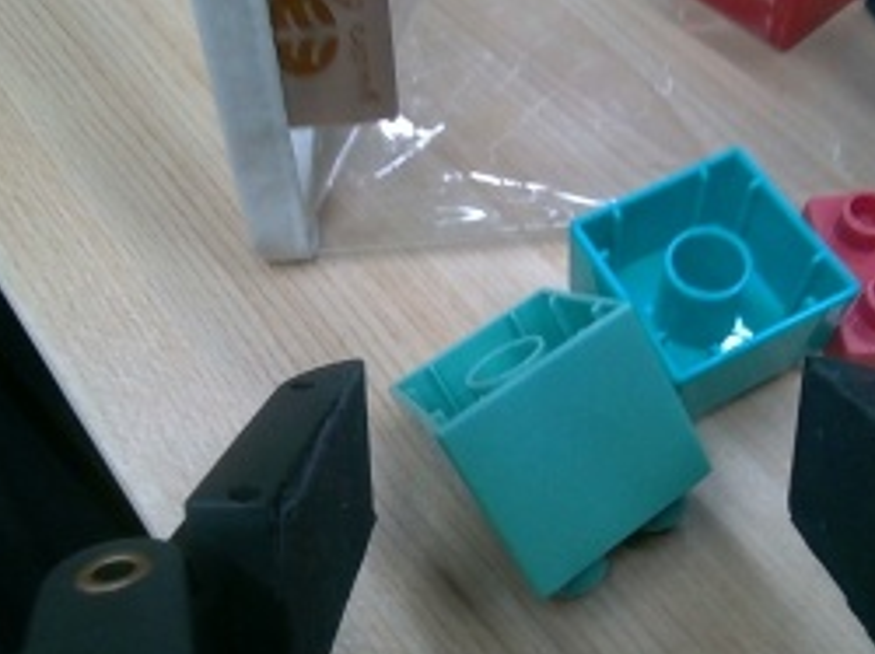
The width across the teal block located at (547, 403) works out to 3.0 centimeters.
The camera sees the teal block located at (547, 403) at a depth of 9.8 centimeters.
